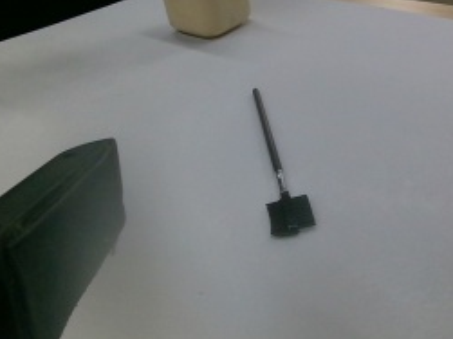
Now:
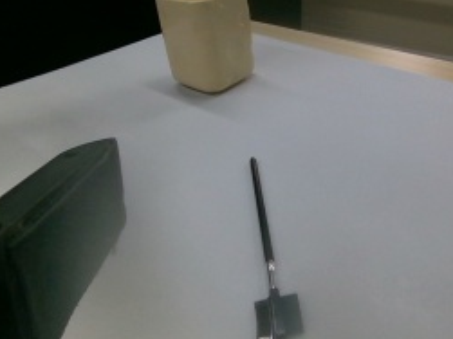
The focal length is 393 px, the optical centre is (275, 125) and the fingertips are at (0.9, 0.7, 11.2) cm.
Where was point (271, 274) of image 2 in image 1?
[280, 181]
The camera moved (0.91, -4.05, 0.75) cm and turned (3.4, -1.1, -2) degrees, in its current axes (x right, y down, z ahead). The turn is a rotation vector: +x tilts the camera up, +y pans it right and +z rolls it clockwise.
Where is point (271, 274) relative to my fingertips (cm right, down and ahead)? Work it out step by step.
In image 1: (280, 181)
Lens distortion: small
Without the rotation = (280, 181) rotated by (-3.4, 1.1, 2) degrees = (285, 205)
Disparity in y = 205 - 274 = -69 px
Pixels from centre = 205 - 125 = 80 px
Depth = (focal length × move down - pixels from centre × move ahead) / disparity = (393 × (-4.05) - 80 × 0.75) / (-69) = (-1591.65 - 60) / (-69) = -1651.65 / (-69) = 23.9 cm
Right of the camera = (x - centre x) × depth / focal length = (271 - 275) × 23.9 / 393 = -0.2 cm
Down from the camera = (y - centre y) × depth / focal length = (274 - 125) × 23.9 / 393 = 9.1 cm
Offset = (right, down, depth) - fingertips = (-0.2, 9.1, 23.9) - (0.9, 0.7, 11.2) = (-1.1, 8.4, 12.7) cm
Is that point where the fingertips would close? no
